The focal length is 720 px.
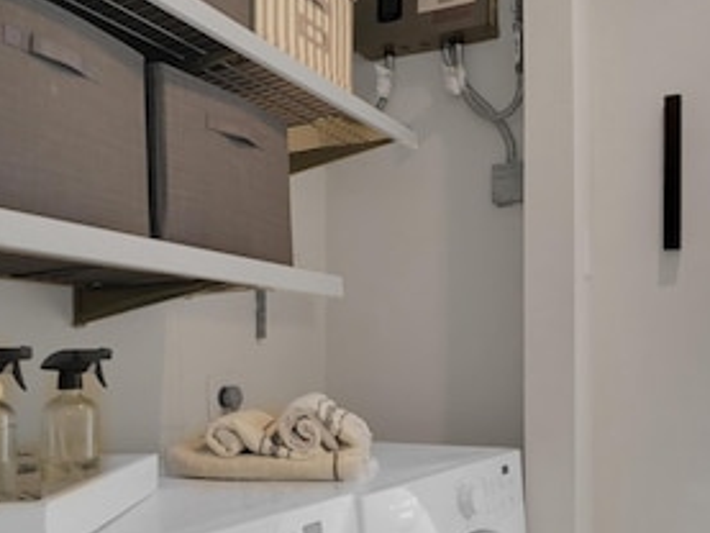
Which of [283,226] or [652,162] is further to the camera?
[652,162]

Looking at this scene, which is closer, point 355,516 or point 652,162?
point 355,516

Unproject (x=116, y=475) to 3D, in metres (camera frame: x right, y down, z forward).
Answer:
(-0.29, 0.27, 0.97)

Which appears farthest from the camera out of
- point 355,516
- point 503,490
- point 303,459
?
point 503,490

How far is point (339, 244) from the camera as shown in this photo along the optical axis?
2222mm

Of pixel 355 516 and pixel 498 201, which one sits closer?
pixel 355 516

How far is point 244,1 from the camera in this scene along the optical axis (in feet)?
4.58

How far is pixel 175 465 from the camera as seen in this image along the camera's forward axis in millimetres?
1359

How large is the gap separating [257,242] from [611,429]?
1.00m

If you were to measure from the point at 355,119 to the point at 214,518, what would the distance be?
1.02 meters

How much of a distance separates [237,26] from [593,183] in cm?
98

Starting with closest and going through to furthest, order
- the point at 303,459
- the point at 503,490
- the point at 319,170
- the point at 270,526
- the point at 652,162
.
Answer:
the point at 270,526 → the point at 303,459 → the point at 503,490 → the point at 652,162 → the point at 319,170

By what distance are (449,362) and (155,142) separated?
1.04 metres

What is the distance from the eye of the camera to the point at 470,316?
1.99 m

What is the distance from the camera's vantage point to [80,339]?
1.55 metres

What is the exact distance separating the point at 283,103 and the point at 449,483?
2.82ft

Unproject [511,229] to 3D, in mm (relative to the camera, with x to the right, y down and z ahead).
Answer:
(434, -102, 1937)

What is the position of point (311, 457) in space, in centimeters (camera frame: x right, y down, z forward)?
(-7, 33, 126)

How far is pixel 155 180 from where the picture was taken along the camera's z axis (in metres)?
1.25

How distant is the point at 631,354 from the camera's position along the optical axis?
5.71 ft

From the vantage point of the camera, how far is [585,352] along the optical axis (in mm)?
1728

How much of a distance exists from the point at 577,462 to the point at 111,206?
3.72 ft

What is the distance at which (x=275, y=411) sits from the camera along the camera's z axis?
1.98 meters
